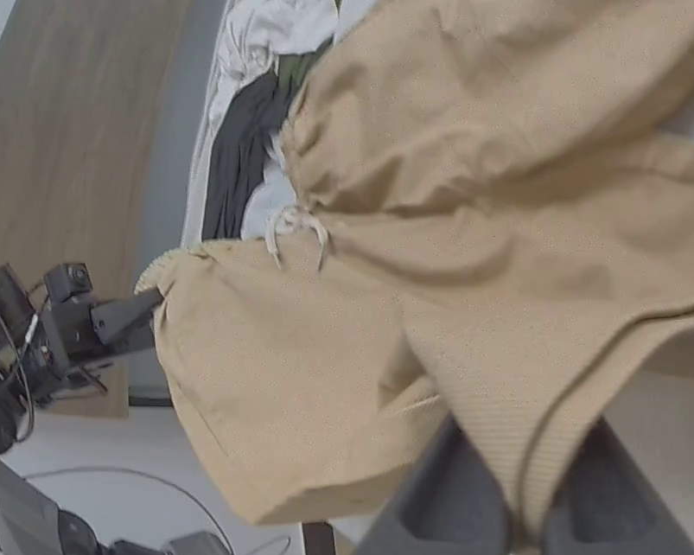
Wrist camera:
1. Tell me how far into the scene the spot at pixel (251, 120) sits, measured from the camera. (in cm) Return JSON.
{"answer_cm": 57.4}
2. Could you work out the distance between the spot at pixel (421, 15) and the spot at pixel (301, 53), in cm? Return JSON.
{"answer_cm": 24.2}
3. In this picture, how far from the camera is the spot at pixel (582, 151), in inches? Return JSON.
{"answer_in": 7.5}
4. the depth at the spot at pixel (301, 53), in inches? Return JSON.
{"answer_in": 20.6}
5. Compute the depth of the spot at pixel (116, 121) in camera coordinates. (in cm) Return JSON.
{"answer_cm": 96.0}
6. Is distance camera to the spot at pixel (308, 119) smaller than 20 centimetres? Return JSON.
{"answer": false}
